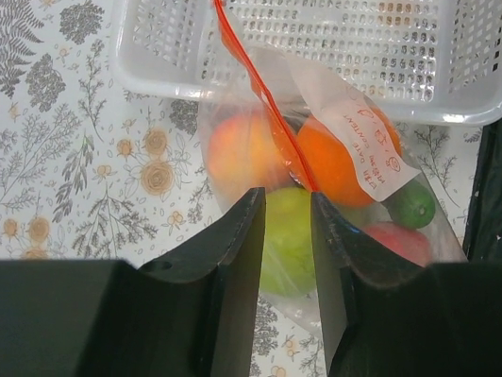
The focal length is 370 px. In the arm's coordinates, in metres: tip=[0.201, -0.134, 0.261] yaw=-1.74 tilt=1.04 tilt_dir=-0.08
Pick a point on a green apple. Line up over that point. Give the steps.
Green apple: at (288, 261)
Going straight down, the gripper lands at: (323, 207)
Gap right in the picture ≈ -0.012 m
Gap up in the picture ≈ -0.036 m
Picture right, in the arm's axes = (cos(yaw), sin(yaw)) = (cos(-1.74), sin(-1.74)) = (-0.168, -0.986)
Picture up, in the arm's axes = (-sin(yaw), cos(yaw)) = (0.986, -0.168)
Move = gap right · picture right + gap up · picture up = -0.012 · (-0.168, -0.986) + (-0.036) · (0.986, -0.168) = (-0.033, 0.018) m
Target = tip + move = (0.201, -0.134) + (-0.033, 0.018) = (0.168, -0.116) m
Distance to move = √((-0.033)² + 0.018²) = 0.038 m
Lined up to begin with (within 0.02 m)? 0.038 ≥ 0.02, so no
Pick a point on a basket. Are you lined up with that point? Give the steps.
Basket: at (427, 34)
Going straight down, the gripper lands at: (323, 207)
Gap right in the picture ≈ 0.114 m
Gap up in the picture ≈ 0.183 m
Picture right, in the arm's axes = (cos(yaw), sin(yaw)) = (cos(-1.74), sin(-1.74)) = (-0.168, -0.986)
Picture up, in the arm's axes = (-sin(yaw), cos(yaw)) = (0.986, -0.168)
Move = gap right · picture right + gap up · picture up = 0.114 · (-0.168, -0.986) + 0.183 · (0.986, -0.168) = (0.161, -0.143) m
Target = tip + move = (0.201, -0.134) + (0.161, -0.143) = (0.362, -0.277) m
Distance to move = √(0.161² + (-0.143)²) = 0.215 m
Lined up (within 0.02 m)? 0.215 ≥ 0.02, so no
